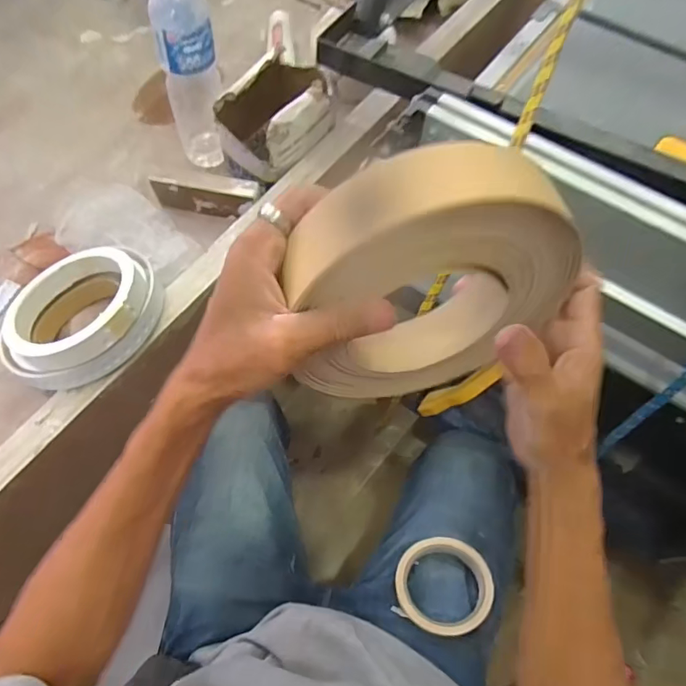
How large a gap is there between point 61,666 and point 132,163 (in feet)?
2.009

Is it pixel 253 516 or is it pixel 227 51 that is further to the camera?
pixel 227 51

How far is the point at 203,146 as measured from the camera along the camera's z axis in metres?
0.654

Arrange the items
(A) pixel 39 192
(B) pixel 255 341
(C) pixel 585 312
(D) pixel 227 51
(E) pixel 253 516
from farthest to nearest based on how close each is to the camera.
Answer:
(D) pixel 227 51, (A) pixel 39 192, (E) pixel 253 516, (C) pixel 585 312, (B) pixel 255 341

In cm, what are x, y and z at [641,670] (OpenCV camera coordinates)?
(44.5, 49.7, 68.8)

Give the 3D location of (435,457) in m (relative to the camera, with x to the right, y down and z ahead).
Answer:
(0.126, 0.165, 0.658)

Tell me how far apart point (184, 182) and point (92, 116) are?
0.832 feet

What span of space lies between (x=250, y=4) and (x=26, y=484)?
2.592 feet

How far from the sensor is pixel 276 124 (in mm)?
568

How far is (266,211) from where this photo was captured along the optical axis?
259mm

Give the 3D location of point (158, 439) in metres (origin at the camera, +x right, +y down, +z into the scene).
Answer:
(-0.110, 0.059, 0.266)

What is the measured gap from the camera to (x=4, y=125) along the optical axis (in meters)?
0.693

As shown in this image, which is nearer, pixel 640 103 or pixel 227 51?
pixel 640 103

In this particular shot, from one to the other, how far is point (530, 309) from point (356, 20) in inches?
18.44

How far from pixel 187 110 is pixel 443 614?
0.646 metres

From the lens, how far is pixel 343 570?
2.417ft

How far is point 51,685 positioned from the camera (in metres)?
0.256

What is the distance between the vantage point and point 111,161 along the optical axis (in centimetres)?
67.3

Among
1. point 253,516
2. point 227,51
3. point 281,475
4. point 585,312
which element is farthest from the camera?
point 227,51

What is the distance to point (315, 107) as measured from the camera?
59.9 centimetres

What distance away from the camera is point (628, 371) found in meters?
0.460

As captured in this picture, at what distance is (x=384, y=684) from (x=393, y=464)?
44.3 centimetres

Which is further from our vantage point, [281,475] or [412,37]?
[412,37]
